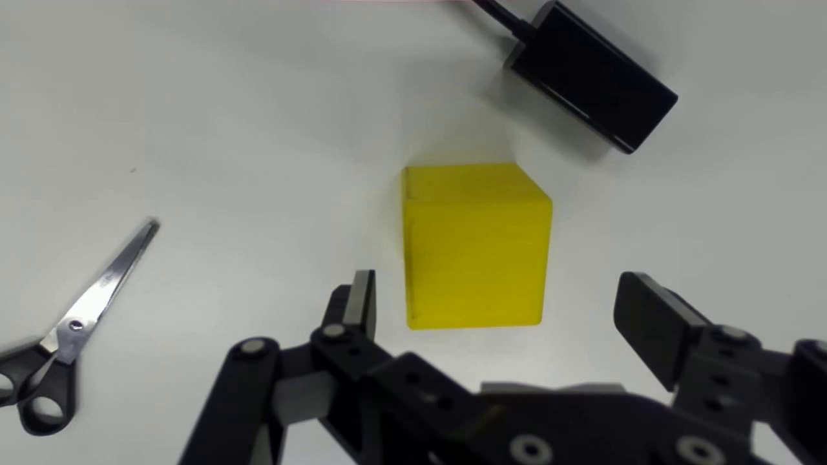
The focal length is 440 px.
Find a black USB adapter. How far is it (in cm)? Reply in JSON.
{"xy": [564, 59], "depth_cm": 16.2}
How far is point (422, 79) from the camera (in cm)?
17.7
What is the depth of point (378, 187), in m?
0.194
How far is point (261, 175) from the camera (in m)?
0.191
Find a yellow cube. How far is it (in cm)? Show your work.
Pixel: (475, 205)
Edges: (404, 248), (548, 243)
Size in pixels = √((548 - 404)² + (248 - 243)²) = 144 px
True size ≈ 4.9 cm
Depth = focal length × true size / size in pixels = 440 × 4.9 / 144 = 15.0 cm
